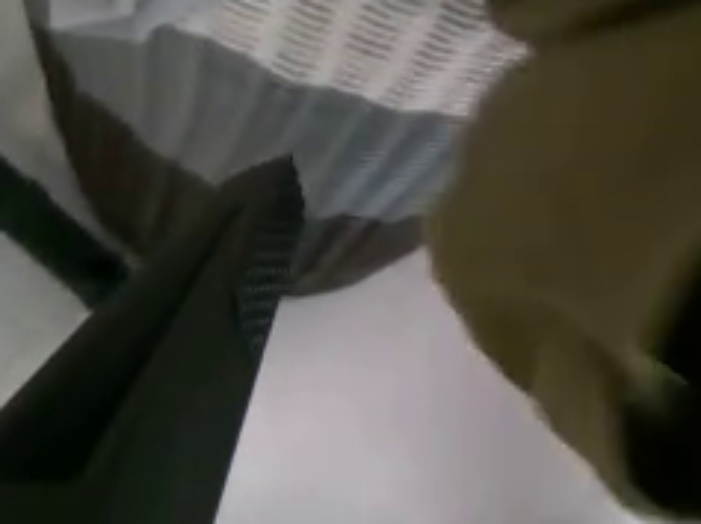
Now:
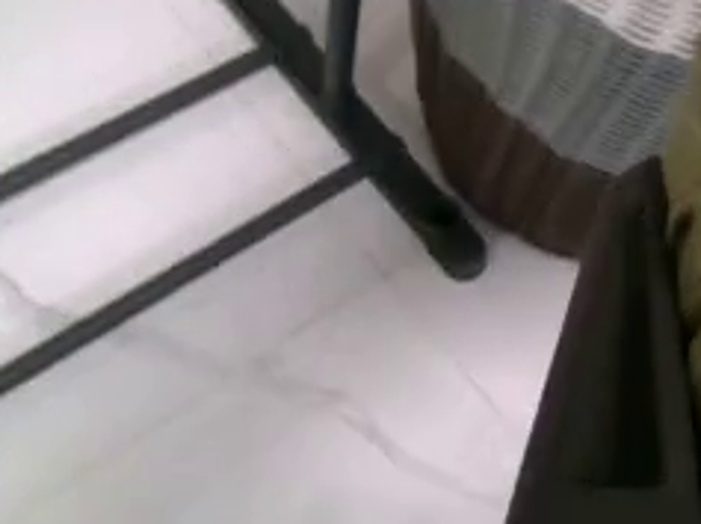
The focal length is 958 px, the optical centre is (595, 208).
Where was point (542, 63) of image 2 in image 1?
[189, 101]
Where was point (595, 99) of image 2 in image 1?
[255, 136]
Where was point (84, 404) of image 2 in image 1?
out of view
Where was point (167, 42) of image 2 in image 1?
out of view
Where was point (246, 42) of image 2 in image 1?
out of view
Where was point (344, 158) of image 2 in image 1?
out of view
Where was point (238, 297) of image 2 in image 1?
out of view
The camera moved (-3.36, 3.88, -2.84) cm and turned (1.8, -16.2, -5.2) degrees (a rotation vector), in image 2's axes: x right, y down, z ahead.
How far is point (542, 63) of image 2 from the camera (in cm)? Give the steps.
Match in image 1: (189, 101)
Lens distortion: small
With the camera's turn undone = (189, 101) rotated by (-1.8, 16.2, 5.2) degrees = (491, 116)
Disparity in y = 116 - 63 = 53 px
Pixels from centre = 116 - 208 = -92 px
Depth = (focal length · move down - pixels from centre · move ahead) / disparity = (958 · 3.88 - (-92) · (-2.84)) / 53 = (3717.04 - 261.28) / 53 = 3455.76 / 53 = 65.2 cm
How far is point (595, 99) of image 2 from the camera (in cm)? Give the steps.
Match in image 1: (255, 136)
Lens distortion: small
With the camera's turn undone = (255, 136) rotated by (-1.8, 16.2, 5.2) degrees = (545, 153)
Disparity in y = 153 - 99 = 54 px
Pixels from centre = 153 - 208 = -55 px
Depth = (focal length · move down - pixels from centre · move ahead) / disparity = (958 · 3.88 - (-55) · (-2.84)) / 54 = (3717.04 - 156.2) / 54 = 3560.84 / 54 = 65.9 cm
